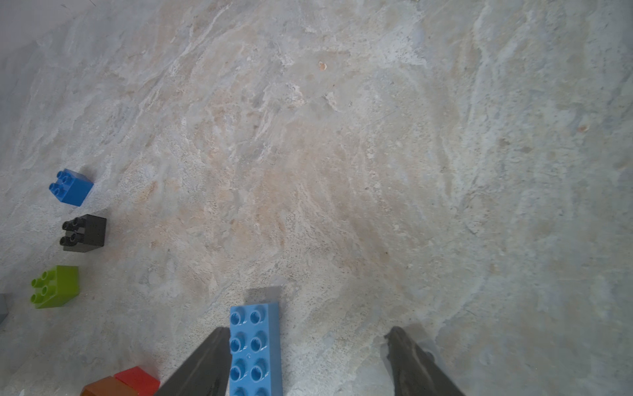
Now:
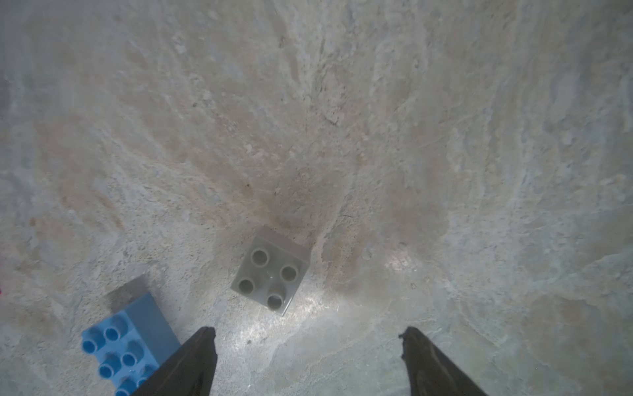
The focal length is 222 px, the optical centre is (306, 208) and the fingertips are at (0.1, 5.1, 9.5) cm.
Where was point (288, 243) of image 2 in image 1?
[407, 313]
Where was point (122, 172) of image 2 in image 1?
[300, 212]
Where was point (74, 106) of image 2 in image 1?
[291, 167]
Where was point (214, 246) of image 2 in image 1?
[342, 287]
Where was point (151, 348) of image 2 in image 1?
[270, 346]
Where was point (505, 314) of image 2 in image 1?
out of view
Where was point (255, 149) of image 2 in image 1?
[400, 229]
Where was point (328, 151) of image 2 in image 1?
[463, 252]
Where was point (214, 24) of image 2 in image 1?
[397, 148]
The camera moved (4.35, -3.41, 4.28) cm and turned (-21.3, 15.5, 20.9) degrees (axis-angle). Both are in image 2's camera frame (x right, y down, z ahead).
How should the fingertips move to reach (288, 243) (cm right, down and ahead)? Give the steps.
Same point in image 1: (407, 313)
Lens distortion: small
Without the rotation = (407, 313) rotated by (21.3, -15.5, -20.9) degrees = (349, 195)
Shift in x = 349 − 288 = 61 px
Pixels from centre = 349 − 306 = 43 px
Depth = (focal length × move right − pixels from centre × move ahead) ÷ shift = (222 × 4.35 − 43 × 4.28) ÷ 61 = (965.7 − 184.04) ÷ 61 = 781.66 ÷ 61 = 12.8 cm
Right of the camera = (x − centre x) × depth ÷ focal length = (288 − 306) × 12.8 ÷ 222 = -1.0 cm
Down from the camera = (y − centre y) × depth ÷ focal length = (243 − 208) × 12.8 ÷ 222 = 2.0 cm
Offset = (right, down, depth) − fingertips = (-1.0, 2.0, 12.8) − (0.1, 5.1, 9.5) = (-1.1, -3.1, 3.3) cm
Between the fingers? no
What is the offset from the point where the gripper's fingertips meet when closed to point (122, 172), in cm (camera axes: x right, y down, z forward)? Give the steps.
Same point in image 1: (300, 212)
Lens distortion: small
Without the rotation = (300, 212) rotated by (21.3, -15.5, -20.9) degrees = (222, 140)
Shift in x = 222 − 122 = 100 px
Pixels from centre = 222 − 306 = -84 px
Depth = (focal length × move right − pixels from centre × move ahead) ÷ shift = (222 × 4.35 − (-84) × 4.28) ÷ 100 = (965.7 − (-359.52)) ÷ 100 = 1325.22 ÷ 100 = 13.3 cm
Right of the camera ≈ -11.0 cm
Down from the camera ≈ -2.0 cm
Offset = (right, down, depth) − fingertips = (-11.0, -2.0, 13.3) − (0.1, 5.1, 9.5) = (-11.1, -7.1, 3.8) cm
Between the fingers? no
